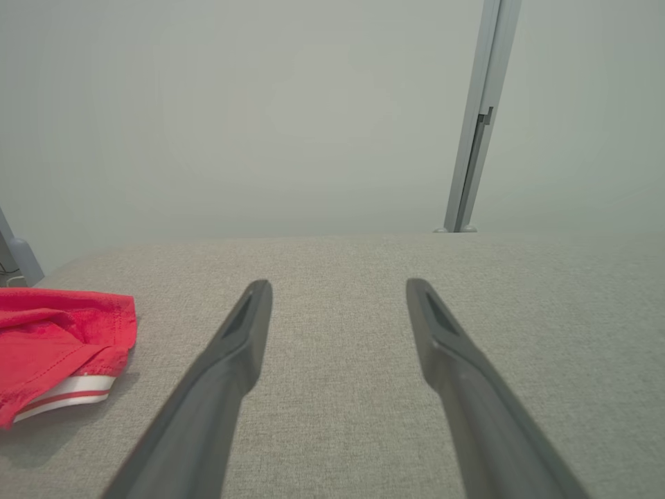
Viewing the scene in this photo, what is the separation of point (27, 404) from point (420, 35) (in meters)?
0.71

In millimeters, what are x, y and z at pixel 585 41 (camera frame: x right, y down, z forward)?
(481, -398, 623)

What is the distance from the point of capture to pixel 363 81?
2.120 feet

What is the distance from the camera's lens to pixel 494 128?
702mm

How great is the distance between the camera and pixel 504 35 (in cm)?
62.3

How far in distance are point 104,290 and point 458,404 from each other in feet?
1.32

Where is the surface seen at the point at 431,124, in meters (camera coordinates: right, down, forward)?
(0.199, -0.252, 0.687)

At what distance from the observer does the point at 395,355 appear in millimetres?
265

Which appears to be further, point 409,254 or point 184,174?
point 184,174

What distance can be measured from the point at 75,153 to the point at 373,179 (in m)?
0.60

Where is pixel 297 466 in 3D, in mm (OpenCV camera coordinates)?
(-21, 129, 195)

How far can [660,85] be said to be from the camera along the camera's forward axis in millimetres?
658

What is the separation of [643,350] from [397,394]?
21.8cm

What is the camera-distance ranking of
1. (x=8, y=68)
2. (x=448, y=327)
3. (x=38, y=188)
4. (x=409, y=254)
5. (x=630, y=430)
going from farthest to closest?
(x=38, y=188), (x=8, y=68), (x=409, y=254), (x=630, y=430), (x=448, y=327)

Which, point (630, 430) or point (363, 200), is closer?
point (630, 430)

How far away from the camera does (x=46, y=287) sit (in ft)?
1.30

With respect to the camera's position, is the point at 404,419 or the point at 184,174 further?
the point at 184,174

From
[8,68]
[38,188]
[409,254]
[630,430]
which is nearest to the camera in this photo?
[630,430]

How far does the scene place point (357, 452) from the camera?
0.20 m

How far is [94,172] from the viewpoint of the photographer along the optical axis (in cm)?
70.5

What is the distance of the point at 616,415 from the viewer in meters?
0.21

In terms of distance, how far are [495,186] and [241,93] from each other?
571mm

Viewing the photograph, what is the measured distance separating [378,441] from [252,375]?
6.33 inches
